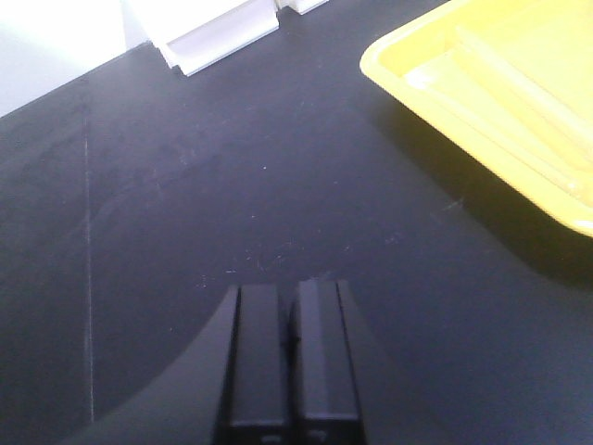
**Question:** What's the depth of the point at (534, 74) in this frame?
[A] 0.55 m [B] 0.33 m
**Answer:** [B]

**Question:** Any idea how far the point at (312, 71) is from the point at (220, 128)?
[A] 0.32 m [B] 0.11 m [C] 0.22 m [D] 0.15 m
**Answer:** [B]

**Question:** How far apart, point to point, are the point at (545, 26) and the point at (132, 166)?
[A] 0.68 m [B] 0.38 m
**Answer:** [B]

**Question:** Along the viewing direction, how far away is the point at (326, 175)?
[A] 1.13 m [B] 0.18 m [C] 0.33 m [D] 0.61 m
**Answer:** [C]

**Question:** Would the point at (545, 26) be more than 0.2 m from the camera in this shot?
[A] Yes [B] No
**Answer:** [A]

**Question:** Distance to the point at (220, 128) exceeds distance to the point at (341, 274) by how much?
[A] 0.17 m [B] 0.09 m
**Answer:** [A]

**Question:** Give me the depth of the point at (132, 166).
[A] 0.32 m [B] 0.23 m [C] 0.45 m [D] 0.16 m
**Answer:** [C]

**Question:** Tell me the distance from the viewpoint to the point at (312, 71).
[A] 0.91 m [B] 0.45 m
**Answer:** [B]

